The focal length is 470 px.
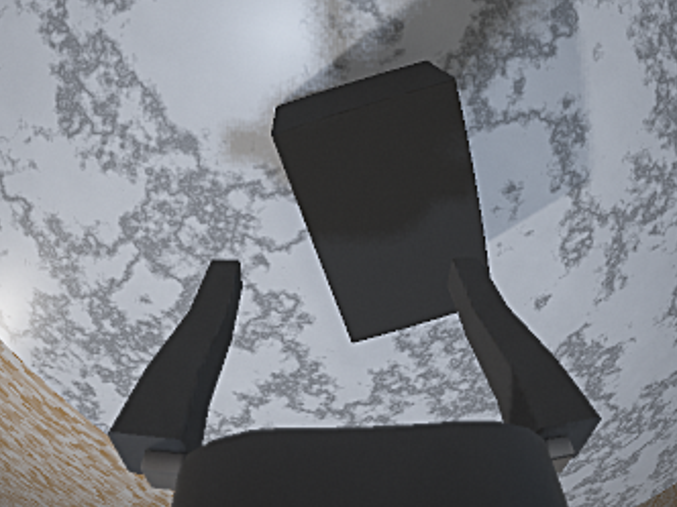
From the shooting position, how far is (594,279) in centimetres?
32.7

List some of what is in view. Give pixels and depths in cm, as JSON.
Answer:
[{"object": "box", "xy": [384, 194], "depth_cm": 21.7}]

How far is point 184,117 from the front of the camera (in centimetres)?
24.0

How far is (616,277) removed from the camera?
0.329 m

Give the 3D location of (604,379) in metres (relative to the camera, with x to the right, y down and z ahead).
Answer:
(0.260, 0.127, 0.398)

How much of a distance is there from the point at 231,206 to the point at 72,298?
0.476 ft

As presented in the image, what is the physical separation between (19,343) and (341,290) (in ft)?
0.924

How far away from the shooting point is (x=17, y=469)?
1.723m

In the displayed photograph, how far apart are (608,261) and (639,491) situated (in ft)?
1.809

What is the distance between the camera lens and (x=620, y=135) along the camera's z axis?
0.264 meters

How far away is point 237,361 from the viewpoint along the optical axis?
33.9 centimetres

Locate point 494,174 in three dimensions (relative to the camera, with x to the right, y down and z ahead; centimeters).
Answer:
(9.6, -4.8, 27.3)

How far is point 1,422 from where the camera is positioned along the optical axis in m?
1.520

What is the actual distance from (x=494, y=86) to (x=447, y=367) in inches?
8.61

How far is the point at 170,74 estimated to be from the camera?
0.742 feet
